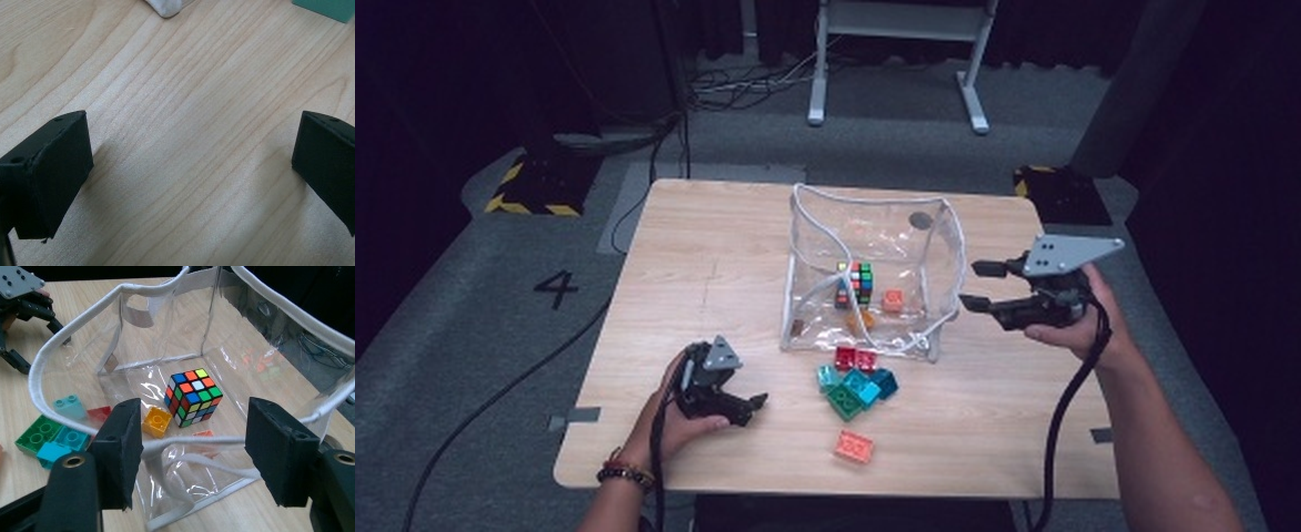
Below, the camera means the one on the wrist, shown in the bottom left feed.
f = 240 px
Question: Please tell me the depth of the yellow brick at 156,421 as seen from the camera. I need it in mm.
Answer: 335 millimeters

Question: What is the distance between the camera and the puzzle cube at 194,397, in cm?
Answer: 31.9 centimeters

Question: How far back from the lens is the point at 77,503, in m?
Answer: 0.051 meters

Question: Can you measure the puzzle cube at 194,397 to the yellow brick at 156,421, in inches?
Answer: 2.5 inches

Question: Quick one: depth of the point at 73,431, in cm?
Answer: 29.5 centimeters

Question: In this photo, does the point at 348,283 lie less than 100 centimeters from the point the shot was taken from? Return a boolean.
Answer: False

